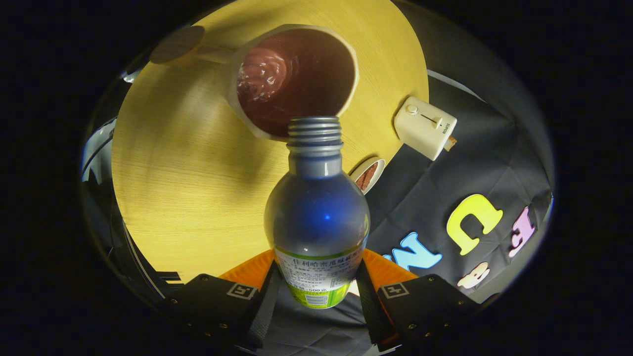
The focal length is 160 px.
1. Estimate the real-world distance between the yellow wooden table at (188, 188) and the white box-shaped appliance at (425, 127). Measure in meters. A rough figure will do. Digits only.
0.59
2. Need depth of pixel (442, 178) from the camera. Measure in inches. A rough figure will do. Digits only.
24
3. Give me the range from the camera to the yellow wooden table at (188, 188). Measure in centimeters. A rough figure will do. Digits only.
20
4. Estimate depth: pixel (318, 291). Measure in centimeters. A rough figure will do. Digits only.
10
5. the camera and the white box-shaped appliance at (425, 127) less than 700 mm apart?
yes
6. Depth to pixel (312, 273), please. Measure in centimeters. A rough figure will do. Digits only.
9
